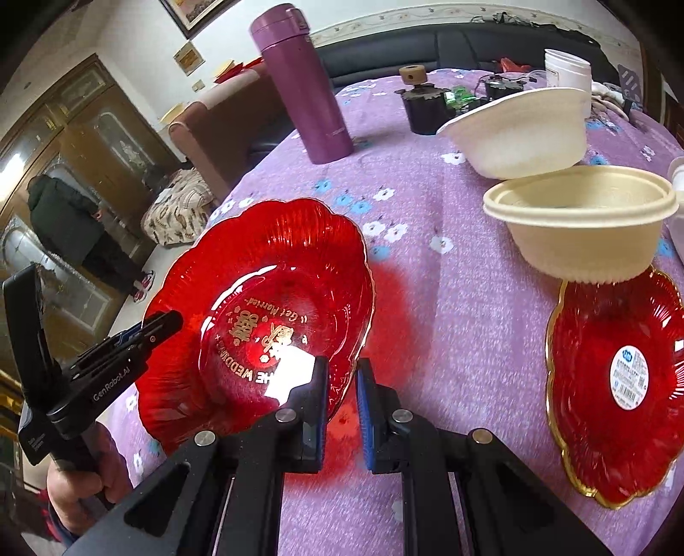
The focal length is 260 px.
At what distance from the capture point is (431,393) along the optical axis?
140 mm

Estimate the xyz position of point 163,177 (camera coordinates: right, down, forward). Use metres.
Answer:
(-2.152, -1.461, 2.495)

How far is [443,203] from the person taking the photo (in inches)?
8.29

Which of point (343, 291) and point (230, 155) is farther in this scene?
point (230, 155)

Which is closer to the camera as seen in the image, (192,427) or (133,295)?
(192,427)

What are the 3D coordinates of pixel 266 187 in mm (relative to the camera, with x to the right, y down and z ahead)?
(-97, -146, 329)

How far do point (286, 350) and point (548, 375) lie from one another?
0.166 m

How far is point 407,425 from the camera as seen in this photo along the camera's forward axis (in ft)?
0.237

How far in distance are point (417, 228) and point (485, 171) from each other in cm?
7.8

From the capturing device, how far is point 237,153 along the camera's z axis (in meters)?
1.171

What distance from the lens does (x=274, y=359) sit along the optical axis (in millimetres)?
180

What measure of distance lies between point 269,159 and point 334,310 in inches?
13.09

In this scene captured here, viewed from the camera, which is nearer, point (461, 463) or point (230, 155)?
point (461, 463)

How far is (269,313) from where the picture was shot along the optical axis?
0.201 m

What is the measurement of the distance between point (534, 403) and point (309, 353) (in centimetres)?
14.8

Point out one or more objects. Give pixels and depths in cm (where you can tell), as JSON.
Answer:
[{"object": "white bowl", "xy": [517, 133], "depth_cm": 12.0}, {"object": "cream bowl", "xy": [582, 223]}, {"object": "cabinet", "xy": [114, 132]}]

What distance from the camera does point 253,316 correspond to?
204mm

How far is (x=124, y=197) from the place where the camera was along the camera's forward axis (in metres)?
2.093
